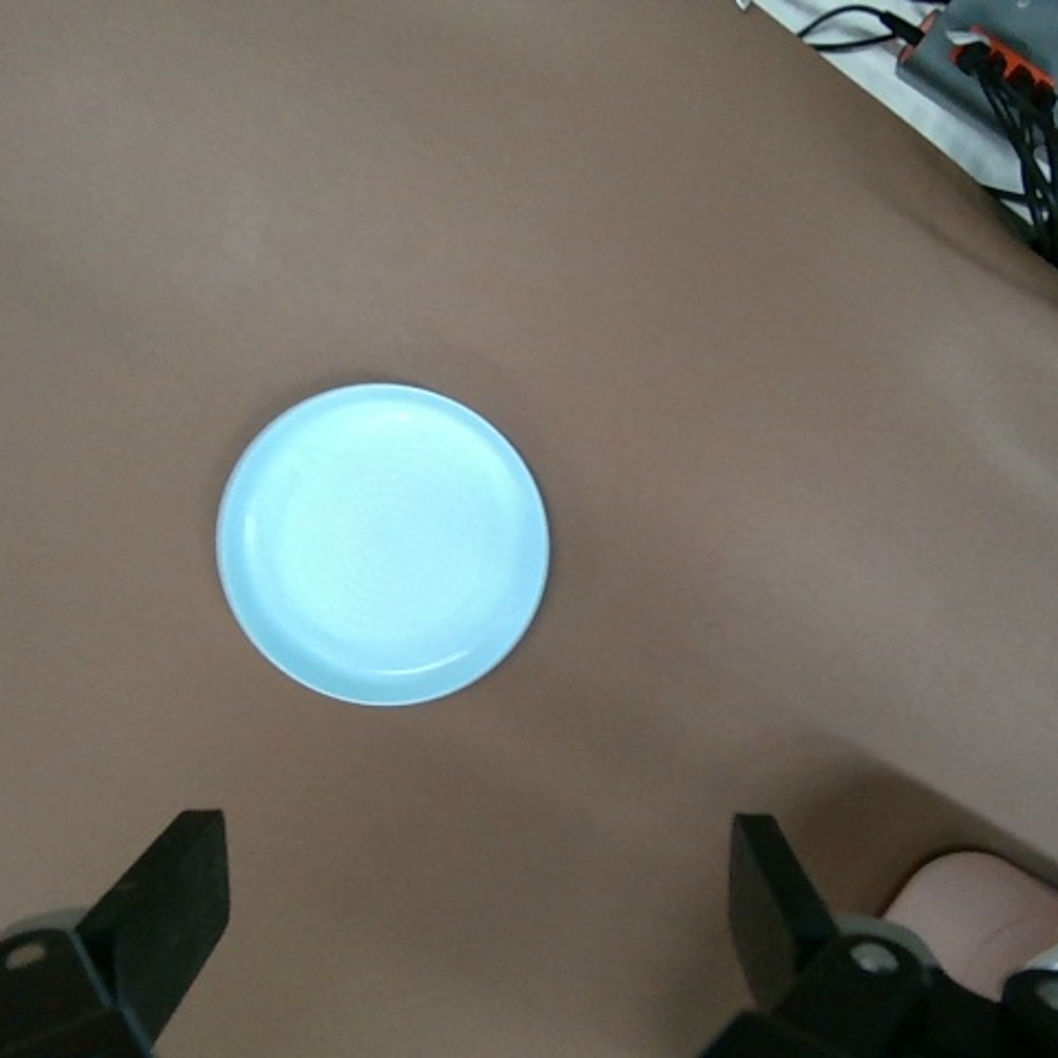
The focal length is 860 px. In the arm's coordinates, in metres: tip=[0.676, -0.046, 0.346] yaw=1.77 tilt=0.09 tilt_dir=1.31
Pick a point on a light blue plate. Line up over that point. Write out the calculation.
Light blue plate: at (380, 530)
Going straight down, the gripper lands at: (467, 570)
Offset right in the picture ≈ -0.051 m
Offset up in the picture ≈ 0.026 m
Picture right, in the arm's axes = (cos(yaw), sin(yaw)) = (cos(1.77), sin(1.77)) = (-0.198, 0.980)
Picture up, in the arm's axes = (-sin(yaw), cos(yaw)) = (-0.980, -0.198)
Move = offset right × picture right + offset up × picture up = -0.051 × (-0.198, 0.980) + 0.026 × (-0.980, -0.198) = (-0.015, -0.055) m
Target = tip + move = (0.676, -0.046) + (-0.015, -0.055) = (0.661, -0.101) m
Length of the move = √((-0.015)² + (-0.055)²) = 0.057 m
Lined up to begin with (within 0.02 m)? 0.057 ≥ 0.02, so no
